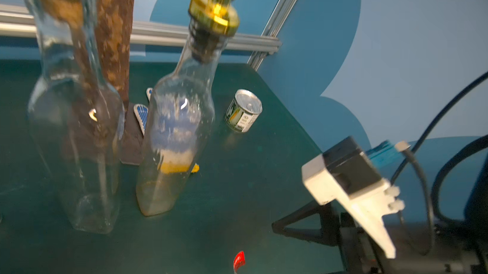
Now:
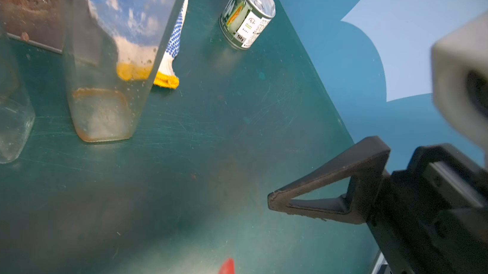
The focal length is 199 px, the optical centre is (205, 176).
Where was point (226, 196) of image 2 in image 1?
[238, 244]
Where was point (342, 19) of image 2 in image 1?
[321, 95]
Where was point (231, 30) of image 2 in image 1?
[232, 123]
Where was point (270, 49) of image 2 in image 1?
[264, 126]
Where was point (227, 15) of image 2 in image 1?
[228, 115]
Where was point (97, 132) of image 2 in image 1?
[152, 209]
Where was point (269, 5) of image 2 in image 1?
[257, 104]
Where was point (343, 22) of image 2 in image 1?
[322, 97]
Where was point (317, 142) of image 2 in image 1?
hidden
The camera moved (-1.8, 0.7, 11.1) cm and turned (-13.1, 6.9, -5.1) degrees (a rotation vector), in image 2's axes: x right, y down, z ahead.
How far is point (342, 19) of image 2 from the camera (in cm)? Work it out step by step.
Match in image 1: (321, 95)
Lens distortion: small, but non-square pixels can throw off triangulation
Estimated depth ≈ 45.4 cm
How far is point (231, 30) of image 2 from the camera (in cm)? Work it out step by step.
Match in image 1: (232, 123)
Lens distortion: small, but non-square pixels can throw off triangulation
Estimated depth ≈ 33.1 cm
